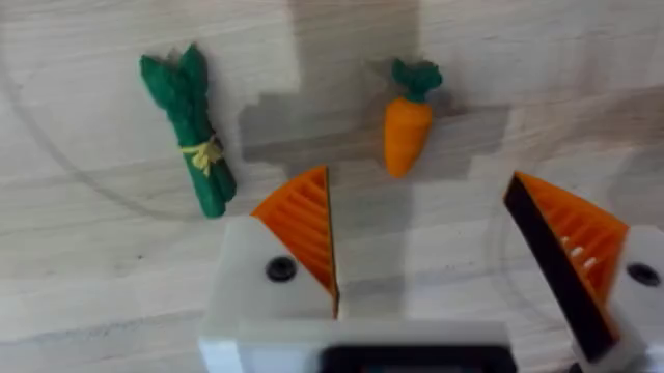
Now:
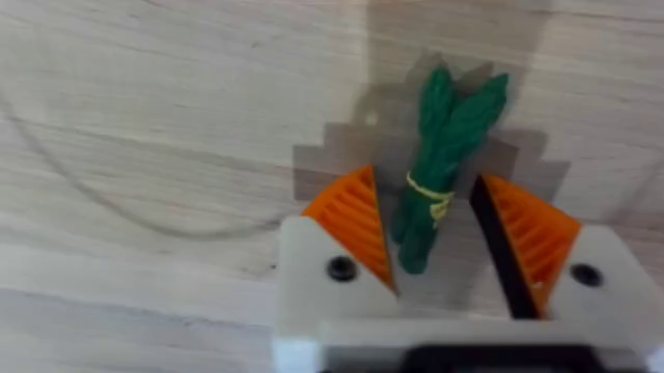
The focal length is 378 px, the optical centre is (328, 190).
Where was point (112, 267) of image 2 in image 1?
[0, 311]
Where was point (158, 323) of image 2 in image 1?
[61, 348]
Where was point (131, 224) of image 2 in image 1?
out of view
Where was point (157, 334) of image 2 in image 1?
[65, 357]
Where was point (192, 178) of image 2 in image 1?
[22, 216]
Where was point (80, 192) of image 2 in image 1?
out of view
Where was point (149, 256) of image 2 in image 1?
[24, 291]
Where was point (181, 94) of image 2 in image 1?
out of view
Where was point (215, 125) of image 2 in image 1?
[17, 170]
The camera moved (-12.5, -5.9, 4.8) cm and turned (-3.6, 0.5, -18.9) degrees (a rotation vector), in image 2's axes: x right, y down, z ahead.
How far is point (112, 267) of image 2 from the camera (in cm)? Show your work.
Same point in image 1: (0, 311)
Lens distortion: small
Without the rotation = (0, 311) rotated by (3.6, -0.5, 18.9) degrees = (-21, 174)
Parallax in x = -21 - 112 = -133 px
Pixels from centre = -21 - 328 = -349 px
Depth = (focal length × move right - pixels from centre × move ahead) / parallax = (378 × (-12.5) - (-349) × 4.8) / (-133) = (-4725 - (-1675.2)) / (-133) = -3049.8 / (-133) = 22.9 cm
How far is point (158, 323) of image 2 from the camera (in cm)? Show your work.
Same point in image 1: (61, 348)
Lens distortion: small
Without the rotation = (61, 348) rotated by (3.6, -0.5, 18.9) degrees = (28, 229)
Parallax in x = 28 - 158 = -130 px
Pixels from centre = 28 - 328 = -300 px
Depth = (focal length × move right - pixels from centre × move ahead) / parallax = (378 × (-12.5) - (-300) × 4.8) / (-130) = (-4725 - (-1440)) / (-130) = -3285 / (-130) = 25.3 cm
